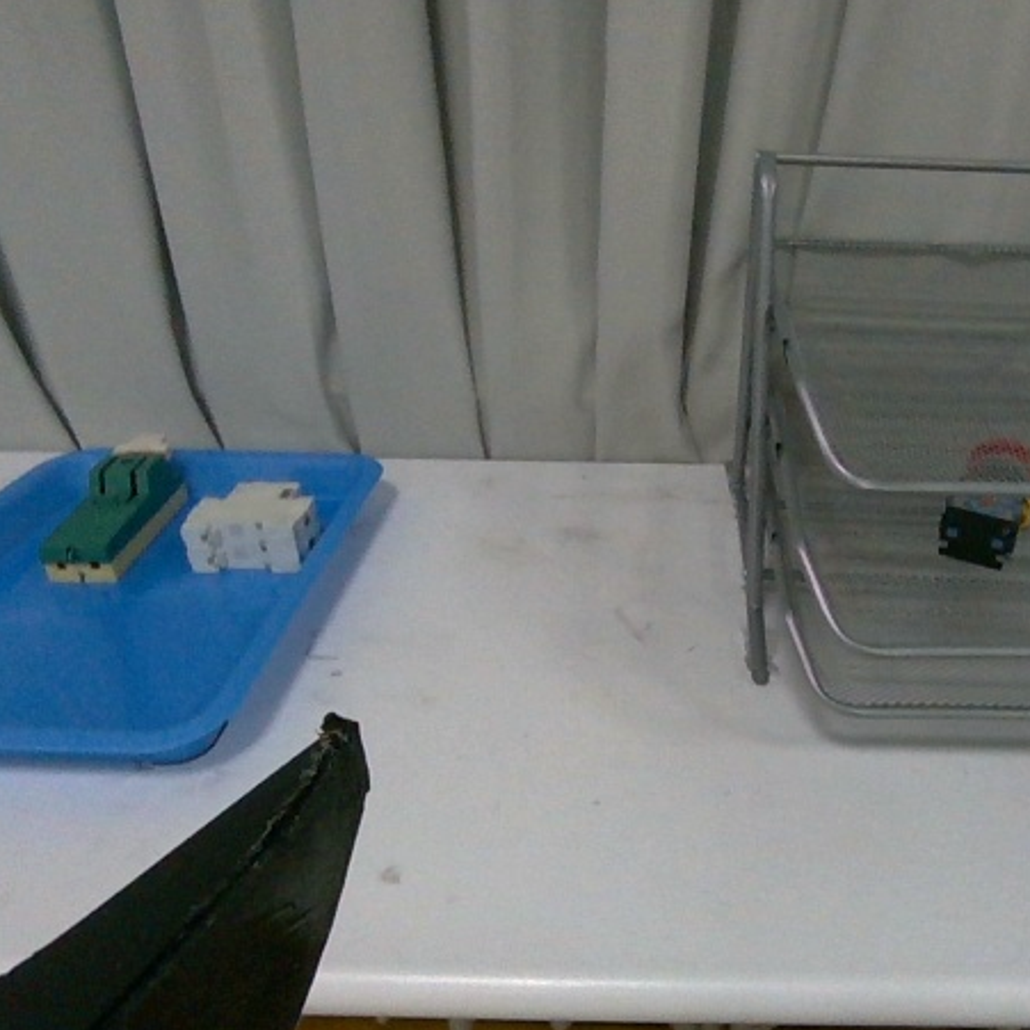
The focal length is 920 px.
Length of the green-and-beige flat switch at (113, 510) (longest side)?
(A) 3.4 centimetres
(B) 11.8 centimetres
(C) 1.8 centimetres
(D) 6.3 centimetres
(B) 11.8 centimetres
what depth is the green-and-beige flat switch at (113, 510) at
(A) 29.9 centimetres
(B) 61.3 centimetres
(B) 61.3 centimetres
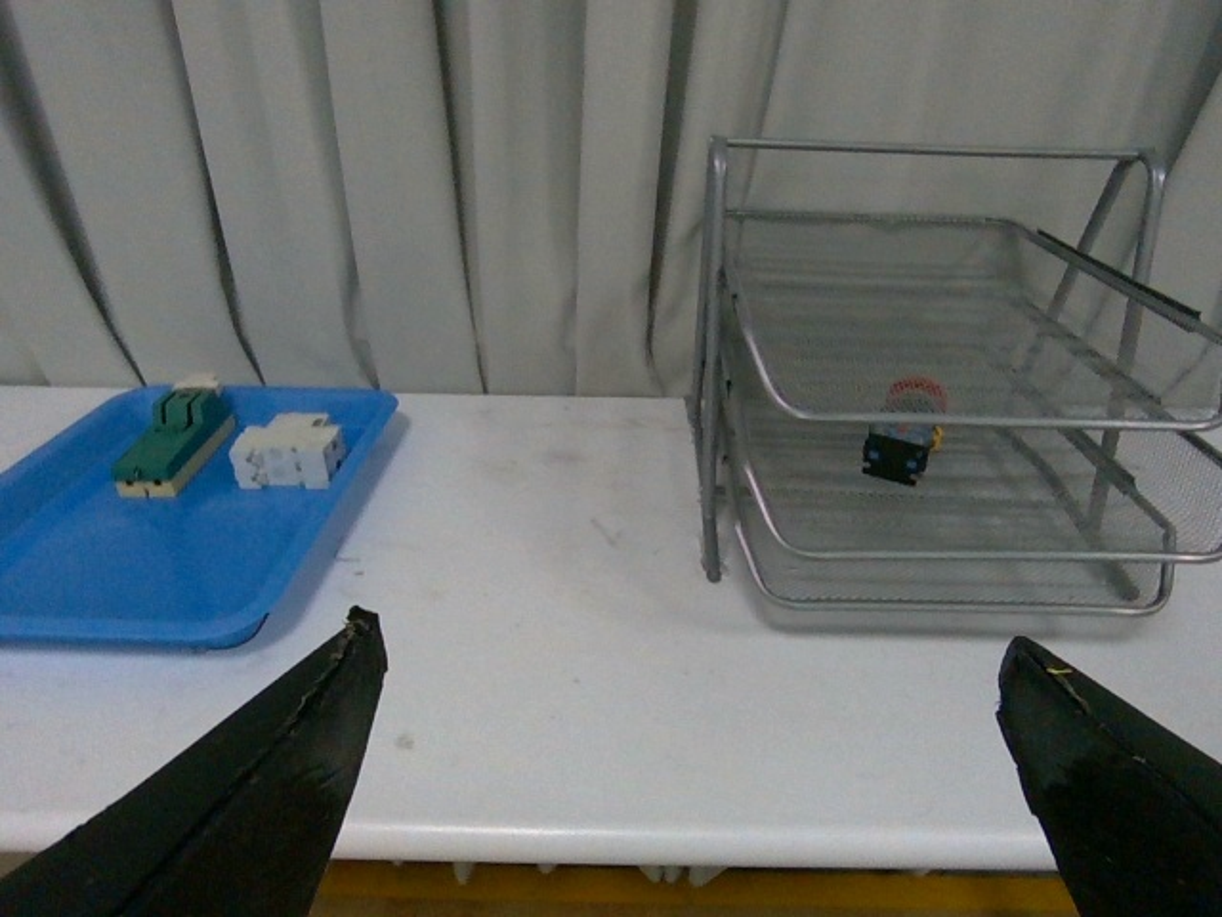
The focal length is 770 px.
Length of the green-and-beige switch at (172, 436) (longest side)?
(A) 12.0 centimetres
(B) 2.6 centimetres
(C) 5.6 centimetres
(A) 12.0 centimetres
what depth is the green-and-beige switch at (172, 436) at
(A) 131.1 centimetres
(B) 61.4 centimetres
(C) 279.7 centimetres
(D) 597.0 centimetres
(B) 61.4 centimetres
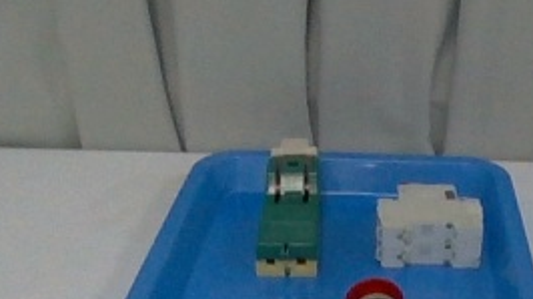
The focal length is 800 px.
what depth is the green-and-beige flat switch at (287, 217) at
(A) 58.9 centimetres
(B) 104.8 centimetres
(A) 58.9 centimetres
